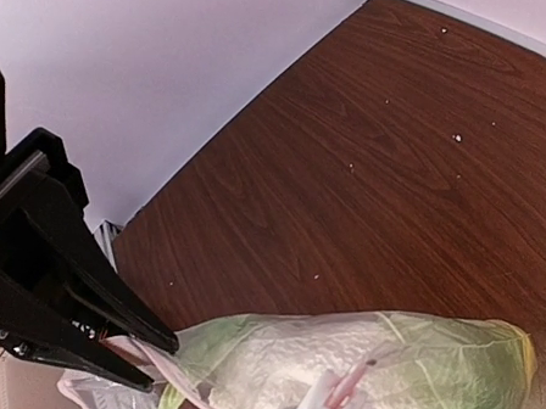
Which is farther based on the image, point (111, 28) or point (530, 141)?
point (111, 28)

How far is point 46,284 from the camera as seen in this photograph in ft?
0.54

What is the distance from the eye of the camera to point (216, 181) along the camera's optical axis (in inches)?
25.99

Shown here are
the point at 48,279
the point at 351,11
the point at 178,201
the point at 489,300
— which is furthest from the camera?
the point at 351,11

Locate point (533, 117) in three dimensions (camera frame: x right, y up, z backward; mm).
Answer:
(301, 104, -408)

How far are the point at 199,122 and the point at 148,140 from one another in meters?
0.10

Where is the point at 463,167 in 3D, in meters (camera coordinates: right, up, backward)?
(0.215, 0.043, -0.434)

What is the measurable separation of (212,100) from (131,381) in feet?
2.17

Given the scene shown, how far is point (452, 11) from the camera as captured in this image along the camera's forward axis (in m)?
0.56

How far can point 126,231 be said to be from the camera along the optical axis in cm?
74.1

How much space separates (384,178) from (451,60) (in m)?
0.21

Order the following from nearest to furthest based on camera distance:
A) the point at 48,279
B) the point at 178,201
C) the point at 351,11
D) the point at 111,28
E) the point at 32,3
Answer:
the point at 48,279, the point at 32,3, the point at 111,28, the point at 178,201, the point at 351,11

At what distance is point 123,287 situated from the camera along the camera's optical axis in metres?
0.14

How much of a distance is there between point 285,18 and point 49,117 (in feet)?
1.49

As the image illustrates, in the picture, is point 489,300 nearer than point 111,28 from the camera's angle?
Yes

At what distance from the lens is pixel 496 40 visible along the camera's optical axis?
49.0cm

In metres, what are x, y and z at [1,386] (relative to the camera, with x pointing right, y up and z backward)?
(-0.656, -0.424, -0.777)

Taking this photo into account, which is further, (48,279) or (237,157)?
(237,157)

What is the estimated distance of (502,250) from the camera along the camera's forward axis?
36.5 cm

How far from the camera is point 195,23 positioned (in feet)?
2.12

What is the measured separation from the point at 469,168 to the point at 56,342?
17.03 inches

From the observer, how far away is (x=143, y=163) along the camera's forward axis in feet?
2.48

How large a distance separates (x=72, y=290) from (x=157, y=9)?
1.896 feet
